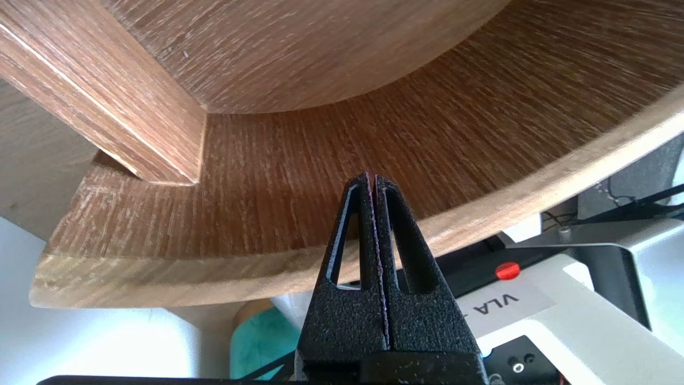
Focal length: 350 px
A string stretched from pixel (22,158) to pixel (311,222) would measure 80.2 centimeters.
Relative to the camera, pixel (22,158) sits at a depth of 65.9 centimeters.
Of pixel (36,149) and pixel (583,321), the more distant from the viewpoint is pixel (36,149).
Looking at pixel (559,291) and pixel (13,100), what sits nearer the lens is pixel (559,291).
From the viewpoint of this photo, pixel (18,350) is 61.3 centimeters away.
